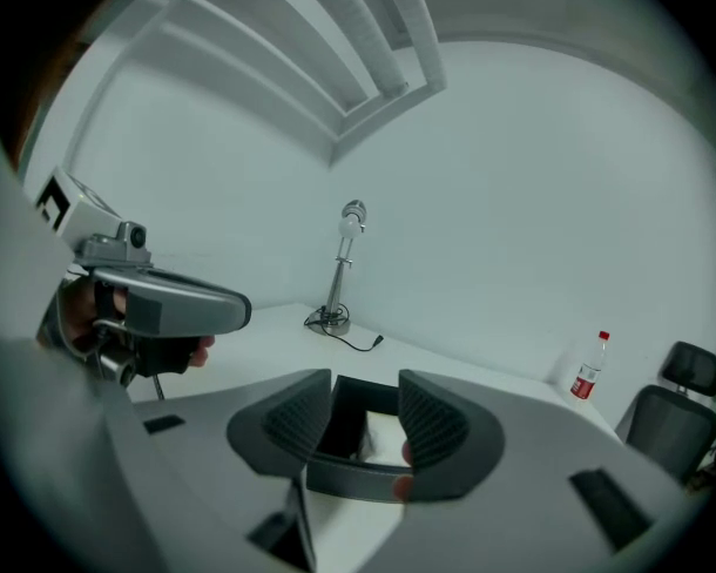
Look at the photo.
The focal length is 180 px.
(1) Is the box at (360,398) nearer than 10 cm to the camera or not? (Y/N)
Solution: N
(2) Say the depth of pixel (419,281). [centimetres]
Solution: roughly 59.9 cm
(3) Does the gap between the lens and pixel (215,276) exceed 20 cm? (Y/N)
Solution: Y
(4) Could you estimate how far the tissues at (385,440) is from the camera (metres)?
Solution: roughly 0.162 m
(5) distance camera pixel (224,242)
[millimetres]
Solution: roughly 502 mm
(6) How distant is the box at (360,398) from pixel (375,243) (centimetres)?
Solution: roughly 56.4 cm
